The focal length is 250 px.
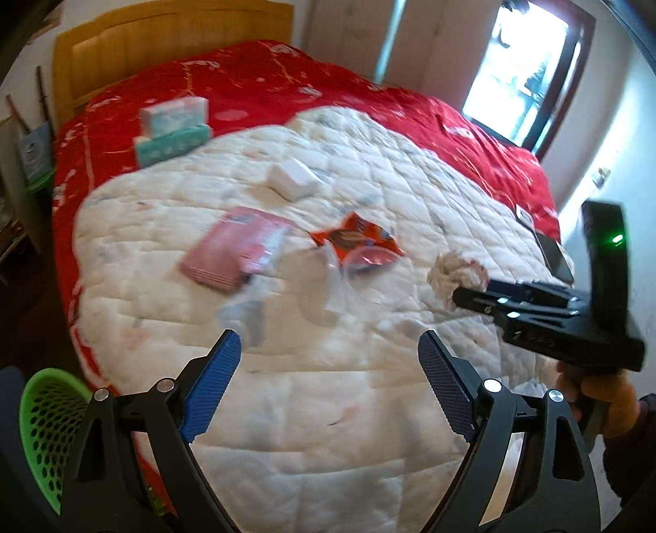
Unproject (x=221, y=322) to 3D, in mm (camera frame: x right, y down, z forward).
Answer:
(-87, 46, 187)

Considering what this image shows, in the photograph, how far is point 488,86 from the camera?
1.426 metres

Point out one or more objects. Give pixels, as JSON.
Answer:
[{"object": "green perforated basket", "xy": [49, 422]}, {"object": "phone", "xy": [555, 254]}, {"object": "window", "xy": [520, 69]}]

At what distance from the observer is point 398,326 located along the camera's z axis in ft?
0.769

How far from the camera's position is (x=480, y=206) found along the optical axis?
0.456 m

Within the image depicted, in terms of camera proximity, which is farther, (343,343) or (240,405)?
(343,343)

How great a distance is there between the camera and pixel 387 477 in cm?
13.3

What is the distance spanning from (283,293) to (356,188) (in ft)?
0.728

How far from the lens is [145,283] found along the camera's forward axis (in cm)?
18.9

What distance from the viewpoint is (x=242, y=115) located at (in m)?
0.539

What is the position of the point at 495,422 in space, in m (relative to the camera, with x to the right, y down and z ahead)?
(0.048, 0.045, 0.050)

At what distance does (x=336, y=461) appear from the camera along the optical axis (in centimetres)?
13.6

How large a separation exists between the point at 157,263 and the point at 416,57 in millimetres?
2026

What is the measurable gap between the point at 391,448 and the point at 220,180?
1.214ft

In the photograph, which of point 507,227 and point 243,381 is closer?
point 243,381

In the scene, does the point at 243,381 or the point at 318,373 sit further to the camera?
the point at 318,373

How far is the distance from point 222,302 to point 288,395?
92 millimetres

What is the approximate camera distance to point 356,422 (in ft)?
0.515
